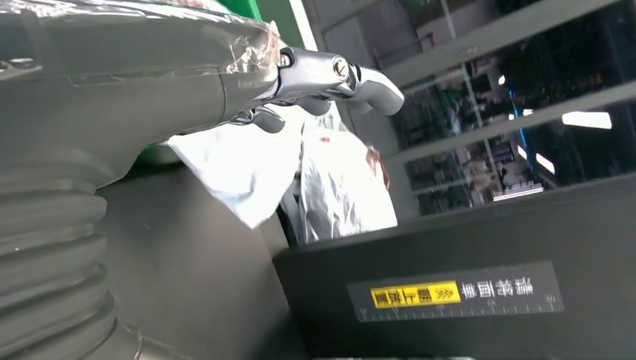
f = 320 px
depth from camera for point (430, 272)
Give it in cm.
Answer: Roughly 33.5 cm.
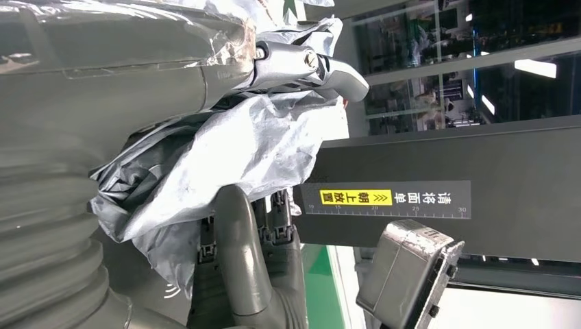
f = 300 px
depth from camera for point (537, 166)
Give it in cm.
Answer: Roughly 28.8 cm.
